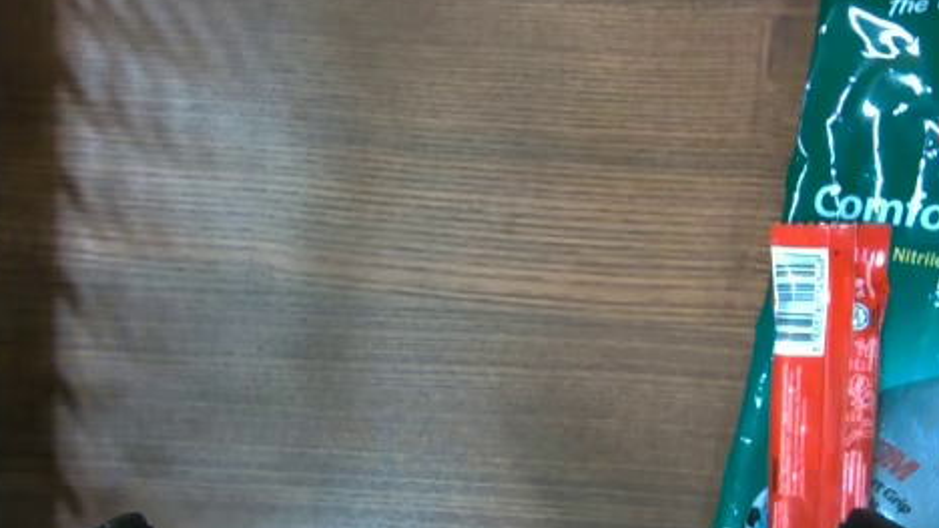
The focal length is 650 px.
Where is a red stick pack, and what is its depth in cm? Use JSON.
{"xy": [827, 255], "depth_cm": 19.1}
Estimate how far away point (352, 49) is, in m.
0.219
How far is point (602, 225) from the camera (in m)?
0.215
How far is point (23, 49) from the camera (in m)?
0.229
